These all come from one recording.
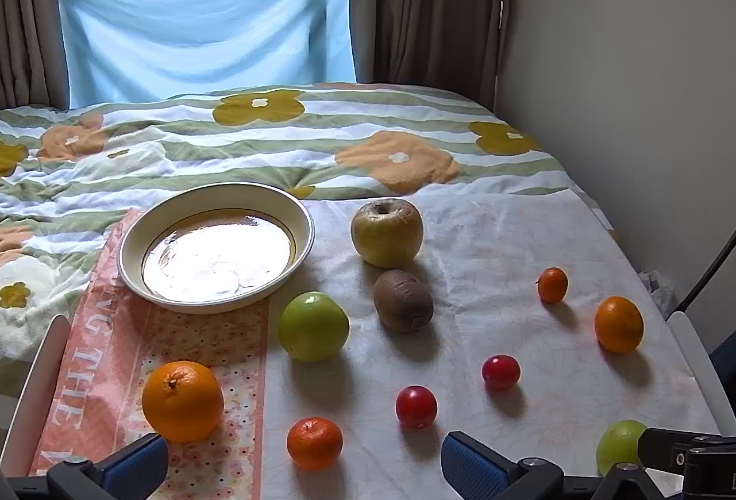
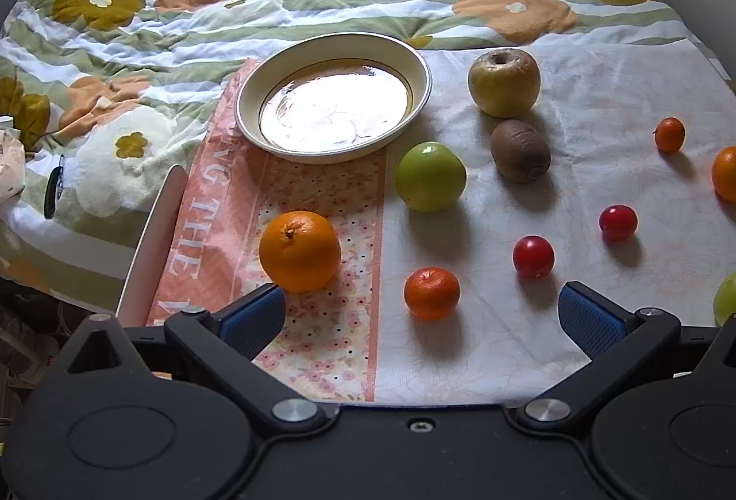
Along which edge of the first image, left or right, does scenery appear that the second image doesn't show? Right
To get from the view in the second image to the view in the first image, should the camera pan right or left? Right
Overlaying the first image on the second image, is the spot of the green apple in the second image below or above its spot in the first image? Above
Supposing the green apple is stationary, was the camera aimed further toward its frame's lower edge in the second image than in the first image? Yes
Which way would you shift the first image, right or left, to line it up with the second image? Right
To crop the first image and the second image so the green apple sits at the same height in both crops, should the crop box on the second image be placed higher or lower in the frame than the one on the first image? Higher
